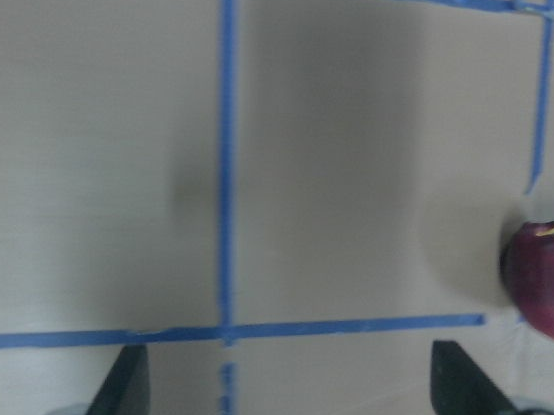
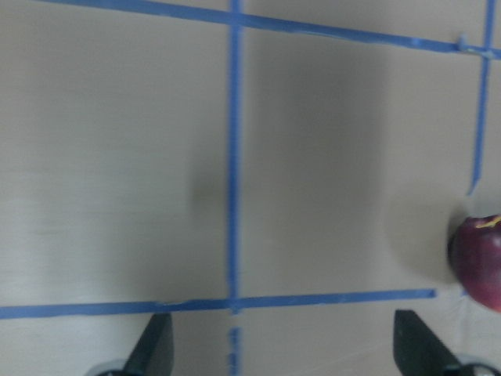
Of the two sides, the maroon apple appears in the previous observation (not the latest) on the right.
